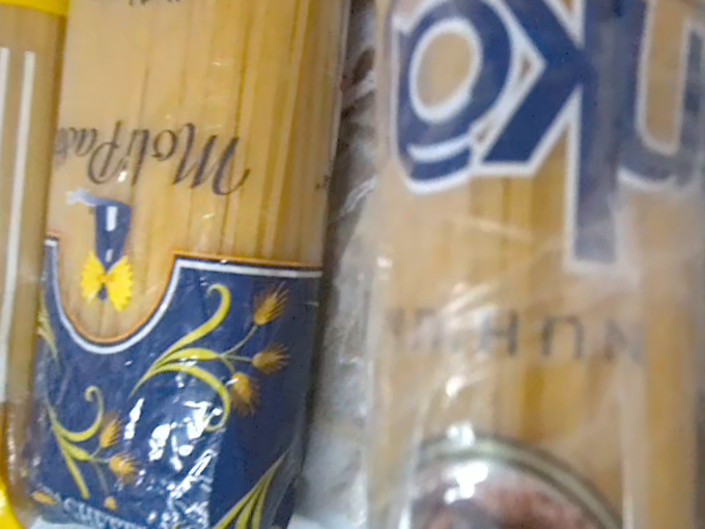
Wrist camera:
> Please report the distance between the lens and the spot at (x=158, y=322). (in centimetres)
About 16.2 cm
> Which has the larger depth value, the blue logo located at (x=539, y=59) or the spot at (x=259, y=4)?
The spot at (x=259, y=4)
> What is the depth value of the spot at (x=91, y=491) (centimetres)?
About 17.2 cm
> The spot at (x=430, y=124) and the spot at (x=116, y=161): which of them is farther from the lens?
The spot at (x=116, y=161)
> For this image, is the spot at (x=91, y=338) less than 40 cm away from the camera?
Yes
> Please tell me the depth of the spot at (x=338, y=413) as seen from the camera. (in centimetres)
About 17.6 cm
